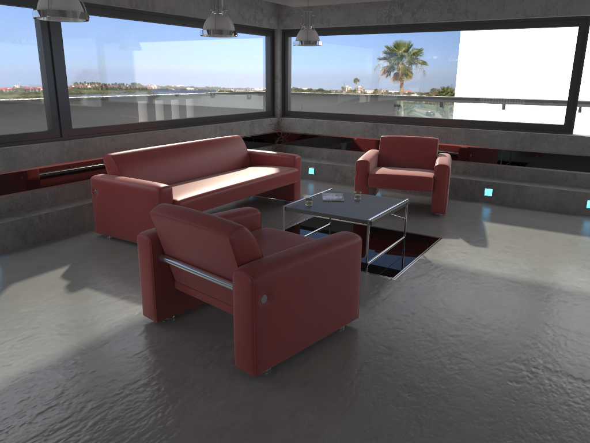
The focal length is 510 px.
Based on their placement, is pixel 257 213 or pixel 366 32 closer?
pixel 257 213

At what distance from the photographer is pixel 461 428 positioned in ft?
8.42

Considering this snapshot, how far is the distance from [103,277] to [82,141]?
219 cm

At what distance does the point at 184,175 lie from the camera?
6.12m

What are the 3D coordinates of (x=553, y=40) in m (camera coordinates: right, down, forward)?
(3.46, -2.41, 6.82)

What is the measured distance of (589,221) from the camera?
6.29 m

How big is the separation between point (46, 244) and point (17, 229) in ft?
1.05

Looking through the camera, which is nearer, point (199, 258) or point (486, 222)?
point (199, 258)

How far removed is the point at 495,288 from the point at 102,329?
10.2 ft

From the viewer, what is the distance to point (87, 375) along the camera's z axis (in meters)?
2.99

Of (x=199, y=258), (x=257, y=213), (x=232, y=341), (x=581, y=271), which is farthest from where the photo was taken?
(x=581, y=271)

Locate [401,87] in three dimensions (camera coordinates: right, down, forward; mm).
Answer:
(1686, -2113, 8059)

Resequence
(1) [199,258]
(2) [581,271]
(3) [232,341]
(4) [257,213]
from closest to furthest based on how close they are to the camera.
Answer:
(1) [199,258] < (3) [232,341] < (4) [257,213] < (2) [581,271]

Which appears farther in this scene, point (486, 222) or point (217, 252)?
point (486, 222)

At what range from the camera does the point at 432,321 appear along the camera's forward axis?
12.1 ft

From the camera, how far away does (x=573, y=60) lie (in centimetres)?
676

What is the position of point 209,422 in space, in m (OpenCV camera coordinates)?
(-0.43, 1.02, 2.59)

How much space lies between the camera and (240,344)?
9.56 ft

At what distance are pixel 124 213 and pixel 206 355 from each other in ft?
8.05

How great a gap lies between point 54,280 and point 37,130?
2.06 m

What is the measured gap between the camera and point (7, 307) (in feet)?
12.6

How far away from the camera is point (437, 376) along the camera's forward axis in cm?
301

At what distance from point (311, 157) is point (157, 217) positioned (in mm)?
5970
